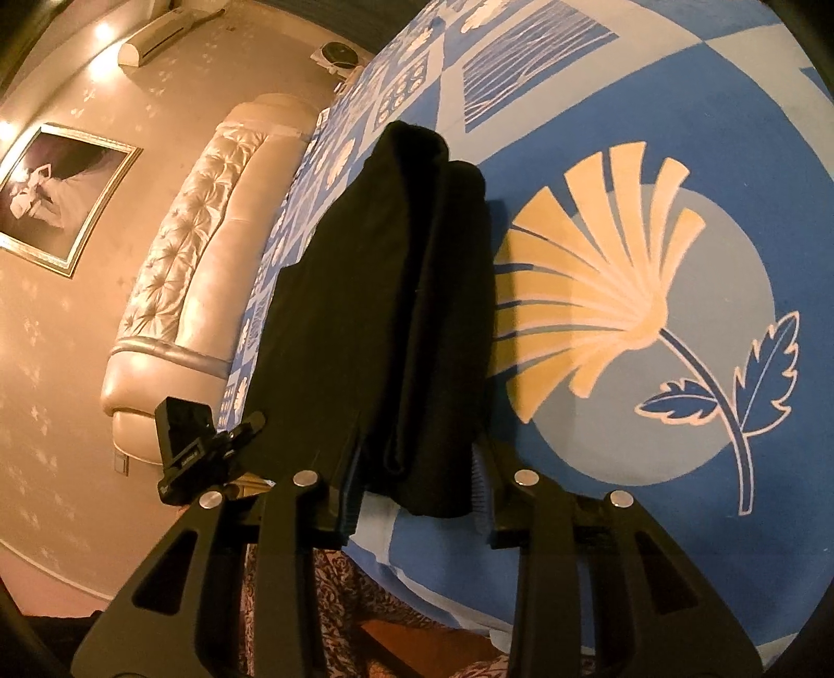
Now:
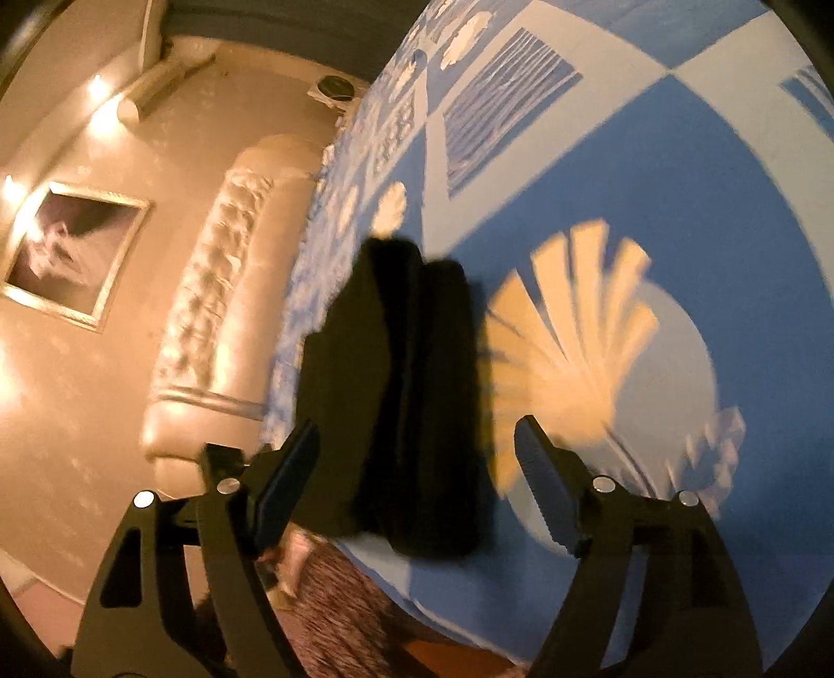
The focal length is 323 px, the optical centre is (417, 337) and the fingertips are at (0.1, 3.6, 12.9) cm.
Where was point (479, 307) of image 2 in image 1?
[501, 224]
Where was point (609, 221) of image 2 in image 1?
[650, 144]
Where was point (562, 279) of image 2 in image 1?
[601, 191]
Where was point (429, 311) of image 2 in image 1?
[449, 212]
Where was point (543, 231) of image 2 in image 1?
[577, 154]
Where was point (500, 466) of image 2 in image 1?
[524, 386]
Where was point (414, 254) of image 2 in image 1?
[442, 150]
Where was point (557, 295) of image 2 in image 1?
[596, 206]
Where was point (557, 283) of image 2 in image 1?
[595, 195]
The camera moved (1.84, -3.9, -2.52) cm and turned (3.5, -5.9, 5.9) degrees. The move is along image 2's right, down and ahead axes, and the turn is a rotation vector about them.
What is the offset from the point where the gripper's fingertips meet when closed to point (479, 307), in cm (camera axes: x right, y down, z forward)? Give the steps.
In image 1: (501, 224)
Lens distortion: too large to triangulate
Depth by eye ~ 18.4 cm
Right of the camera = (x - centre x) * depth / focal length = (479 - 417) * 18.4 / 323 = 3.5 cm
Down from the camera = (y - centre y) * depth / focal length = (307 - 337) * 18.4 / 323 = -1.7 cm
From the fingertips = (right, down, depth) - fingertips = (3.5, -1.7, 18.4) - (0.1, 3.6, 12.9) = (3.4, -5.3, 5.5) cm
If I closed now, would that point be between the fingertips? no
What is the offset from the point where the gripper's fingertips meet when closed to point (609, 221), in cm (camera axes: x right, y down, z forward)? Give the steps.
In image 1: (650, 144)
Lens distortion: too large to triangulate
Depth by eye ~ 11.3 cm
Right of the camera ~ 8.1 cm
Down from the camera ~ -4.9 cm
From the fingertips = (right, down, depth) - fingertips = (8.1, -4.9, 11.3) - (0.1, 3.6, 12.9) = (8.0, -8.5, -1.6) cm
If I closed now, would that point be between the fingertips? no
